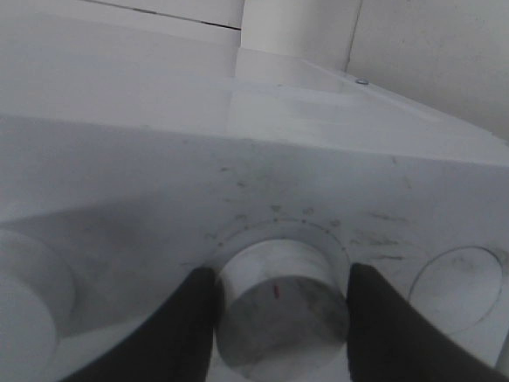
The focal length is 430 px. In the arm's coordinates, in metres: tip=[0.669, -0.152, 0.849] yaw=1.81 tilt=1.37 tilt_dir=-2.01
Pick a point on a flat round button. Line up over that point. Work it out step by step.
Flat round button: at (456, 288)
Where the gripper would land: (280, 299)
Offset right in the picture ≈ -0.010 m, ignoring height (the point only appears right of the landing spot because of the viewpoint)
Offset up in the picture ≈ 0.005 m
Picture right, in the arm's axes = (cos(yaw), sin(yaw)) = (cos(1.81), sin(1.81)) = (-0.237, 0.972)
Picture up, in the arm's axes = (-sin(yaw), cos(yaw)) = (-0.972, -0.237)
Move = offset right × picture right + offset up × picture up = -0.010 × (-0.237, 0.972) + 0.005 × (-0.972, -0.237) = (-0.002, -0.011) m
Target = tip + move = (0.669, -0.152) + (-0.002, -0.011) = (0.667, -0.163) m
Distance to move = √((-0.002)² + (-0.011)²) = 0.011 m
Lined up before moving (within 0.02 m)? 0.011 < 0.02, so yes
